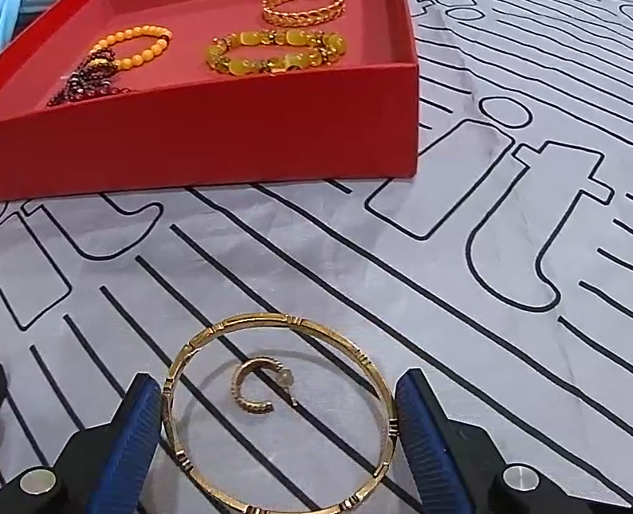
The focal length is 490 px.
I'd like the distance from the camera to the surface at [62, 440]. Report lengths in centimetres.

13.8 centimetres

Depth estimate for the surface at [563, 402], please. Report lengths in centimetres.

12.9 centimetres

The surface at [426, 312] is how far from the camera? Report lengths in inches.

6.1 inches

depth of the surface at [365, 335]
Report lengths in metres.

0.153 metres

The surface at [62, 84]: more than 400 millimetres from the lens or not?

no

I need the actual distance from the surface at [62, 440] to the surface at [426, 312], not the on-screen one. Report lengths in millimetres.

126 millimetres

